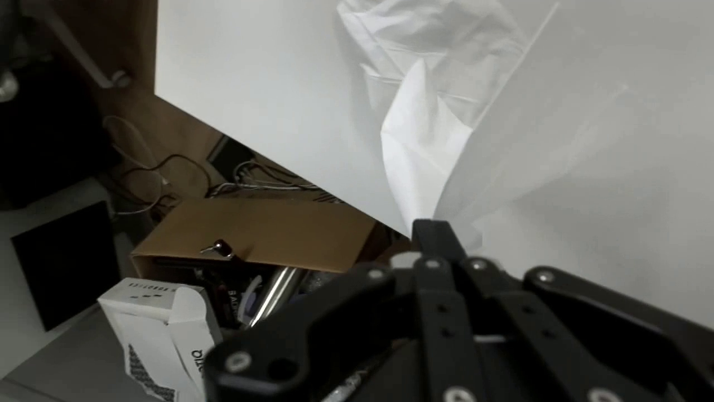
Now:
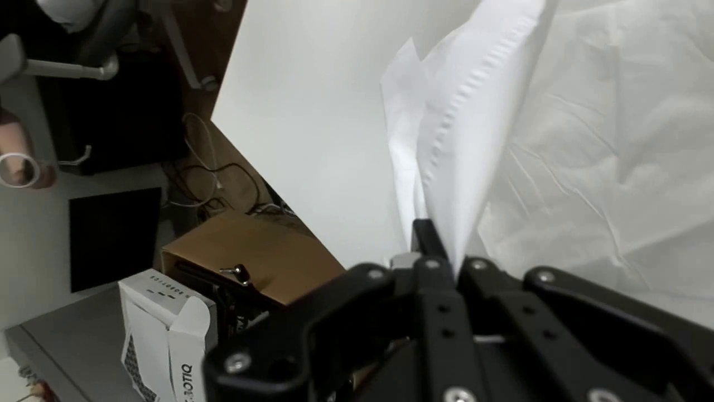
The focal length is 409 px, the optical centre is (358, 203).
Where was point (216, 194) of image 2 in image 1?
[165, 191]
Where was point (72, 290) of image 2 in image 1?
[47, 329]
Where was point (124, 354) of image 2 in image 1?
[128, 366]
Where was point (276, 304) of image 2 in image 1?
[265, 267]
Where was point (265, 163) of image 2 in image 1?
[224, 119]
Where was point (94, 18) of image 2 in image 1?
out of view
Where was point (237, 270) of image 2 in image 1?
[218, 245]
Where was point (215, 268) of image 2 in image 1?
[194, 253]
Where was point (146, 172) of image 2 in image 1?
[82, 189]
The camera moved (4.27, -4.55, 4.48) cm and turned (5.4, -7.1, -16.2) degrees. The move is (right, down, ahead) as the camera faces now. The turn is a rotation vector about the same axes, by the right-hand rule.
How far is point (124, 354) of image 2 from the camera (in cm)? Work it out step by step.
In image 1: (128, 366)
Lens distortion: small
Corrected for the turn = (128, 366) rotated by (-5.4, 7.1, 16.2) degrees = (144, 337)
Disparity in x = 144 - 124 = 20 px
Pixels from centre = 144 - 358 = -214 px
Depth = (focal length × move right - pixels from centre × move ahead) / disparity = (409 × 4.27 - (-214) × 4.48) / 20 = (1746.43 - (-958.72)) / 20 = 2705.15 / 20 = 135.3 cm
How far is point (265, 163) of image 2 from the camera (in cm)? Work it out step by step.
In image 1: (224, 119)
Lens distortion: small
Corrected for the turn = (224, 119) rotated by (-5.4, 7.1, 16.2) degrees = (301, 134)
Disparity in x = 301 - 265 = 36 px
Pixels from centre = 301 - 358 = -57 px
Depth = (focal length × move right - pixels from centre × move ahead) / disparity = (409 × 4.27 - (-57) × 4.48) / 36 = (1746.43 - (-255.36)) / 36 = 2001.79 / 36 = 55.6 cm
